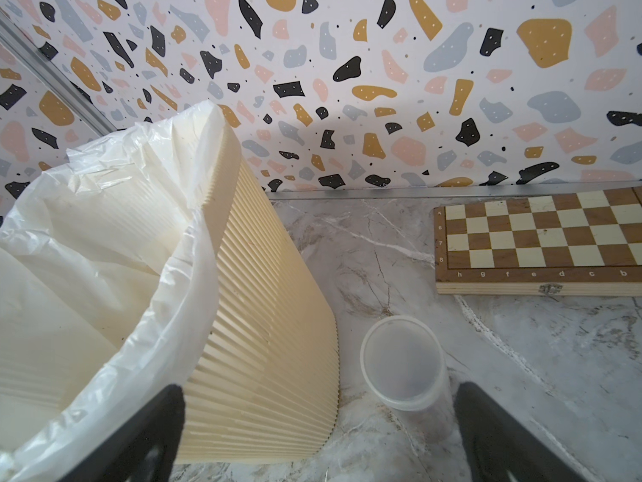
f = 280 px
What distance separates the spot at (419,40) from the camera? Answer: 35.4 cm
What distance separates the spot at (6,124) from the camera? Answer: 56.7 cm
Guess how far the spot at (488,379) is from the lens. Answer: 31.5 cm
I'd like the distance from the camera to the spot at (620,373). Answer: 27.9 cm
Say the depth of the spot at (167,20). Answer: 44.3 cm
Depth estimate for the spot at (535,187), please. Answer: 44.1 cm
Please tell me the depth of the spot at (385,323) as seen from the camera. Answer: 20.8 cm
